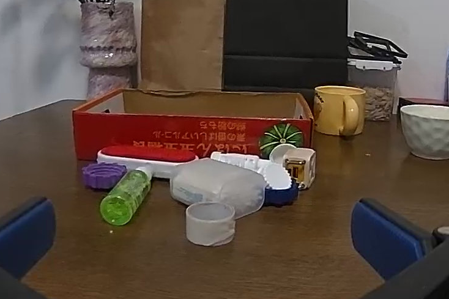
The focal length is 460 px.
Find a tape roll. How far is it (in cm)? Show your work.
Position in the image: (209, 224)
Opposite edges: (185, 224), (235, 224)
Size in the image = 235 - 185 = 50 px
True size ~ 4.4 cm
Distance = focal length * true size / size in the image = 460 * 4.4 / 50 = 40.5 cm
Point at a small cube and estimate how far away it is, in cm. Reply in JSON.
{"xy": [300, 166], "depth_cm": 51.5}
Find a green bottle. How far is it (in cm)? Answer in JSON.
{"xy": [126, 195], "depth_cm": 43.8}
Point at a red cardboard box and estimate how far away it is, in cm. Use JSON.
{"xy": [168, 131], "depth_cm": 59.5}
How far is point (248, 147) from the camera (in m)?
0.59
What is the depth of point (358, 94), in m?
0.77
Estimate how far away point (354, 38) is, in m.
0.90
